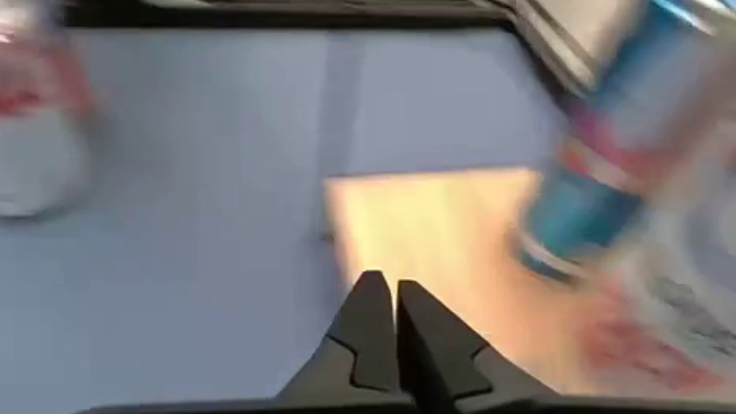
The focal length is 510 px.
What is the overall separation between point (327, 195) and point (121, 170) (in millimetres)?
131

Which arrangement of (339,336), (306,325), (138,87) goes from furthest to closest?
(138,87)
(306,325)
(339,336)

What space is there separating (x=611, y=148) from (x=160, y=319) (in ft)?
0.719

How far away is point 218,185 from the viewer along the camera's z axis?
0.319 meters

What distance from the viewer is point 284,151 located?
0.349 m

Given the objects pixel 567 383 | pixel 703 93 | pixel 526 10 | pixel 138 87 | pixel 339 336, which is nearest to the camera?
pixel 339 336

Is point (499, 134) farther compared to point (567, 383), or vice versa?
point (499, 134)

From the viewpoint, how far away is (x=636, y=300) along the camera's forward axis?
182 mm

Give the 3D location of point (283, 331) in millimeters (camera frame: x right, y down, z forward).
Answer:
(-44, 64, 259)

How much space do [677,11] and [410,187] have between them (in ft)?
0.482

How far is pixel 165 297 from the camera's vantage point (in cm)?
26.1

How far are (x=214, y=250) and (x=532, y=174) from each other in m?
0.189

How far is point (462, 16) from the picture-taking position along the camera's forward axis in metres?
0.494

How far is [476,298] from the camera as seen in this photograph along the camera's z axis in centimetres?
23.6

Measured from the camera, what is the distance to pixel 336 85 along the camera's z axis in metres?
0.409

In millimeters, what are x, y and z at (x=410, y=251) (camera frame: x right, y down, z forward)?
(20, 22, 249)

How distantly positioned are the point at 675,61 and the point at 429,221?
130mm

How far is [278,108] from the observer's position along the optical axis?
379 millimetres

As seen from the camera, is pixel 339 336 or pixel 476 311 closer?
pixel 339 336

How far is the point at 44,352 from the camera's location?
0.231m

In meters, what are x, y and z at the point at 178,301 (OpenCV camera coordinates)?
(-0.099, 0.050, 0.260)

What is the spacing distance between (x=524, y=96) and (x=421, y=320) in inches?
15.54

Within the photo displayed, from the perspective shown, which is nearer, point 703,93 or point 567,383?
point 703,93
